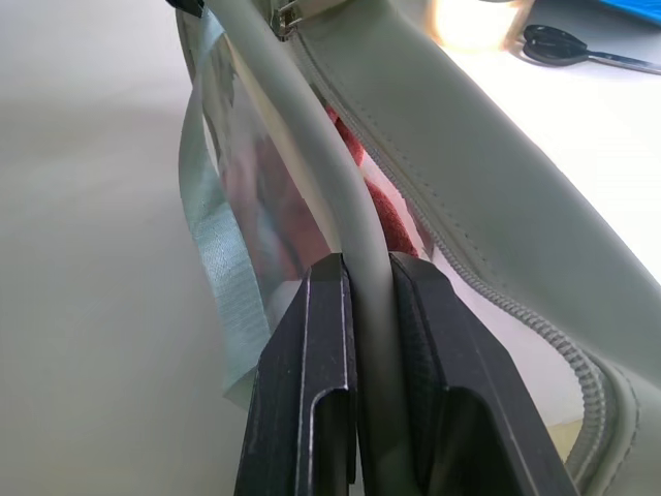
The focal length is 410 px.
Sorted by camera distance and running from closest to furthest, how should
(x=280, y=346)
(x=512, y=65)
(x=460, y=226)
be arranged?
(x=280, y=346), (x=460, y=226), (x=512, y=65)

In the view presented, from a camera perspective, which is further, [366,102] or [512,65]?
[512,65]

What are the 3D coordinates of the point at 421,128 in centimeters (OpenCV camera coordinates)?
(2.7, -3.3, 11.4)

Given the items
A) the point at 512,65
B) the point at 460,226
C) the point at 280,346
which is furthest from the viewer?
the point at 512,65

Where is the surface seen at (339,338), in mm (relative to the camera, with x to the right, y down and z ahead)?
(2, 14, 62)

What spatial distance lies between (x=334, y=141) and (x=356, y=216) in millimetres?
20

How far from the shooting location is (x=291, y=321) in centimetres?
6.7

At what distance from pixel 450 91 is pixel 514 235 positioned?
47mm

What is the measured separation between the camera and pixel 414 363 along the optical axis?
65mm

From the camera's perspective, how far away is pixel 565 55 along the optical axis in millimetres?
398

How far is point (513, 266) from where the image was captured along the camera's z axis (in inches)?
3.82

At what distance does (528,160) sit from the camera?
0.358 feet

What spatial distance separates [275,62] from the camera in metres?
0.102

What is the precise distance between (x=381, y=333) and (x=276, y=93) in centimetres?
6.2

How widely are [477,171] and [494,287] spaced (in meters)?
0.033

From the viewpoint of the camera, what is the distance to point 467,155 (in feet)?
0.358

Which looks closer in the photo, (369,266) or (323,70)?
(369,266)

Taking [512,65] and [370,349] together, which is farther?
[512,65]

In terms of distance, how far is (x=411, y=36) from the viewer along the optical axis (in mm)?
128

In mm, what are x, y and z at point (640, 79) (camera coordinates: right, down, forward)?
(302, -161, 385)

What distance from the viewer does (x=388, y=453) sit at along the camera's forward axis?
6.7 centimetres
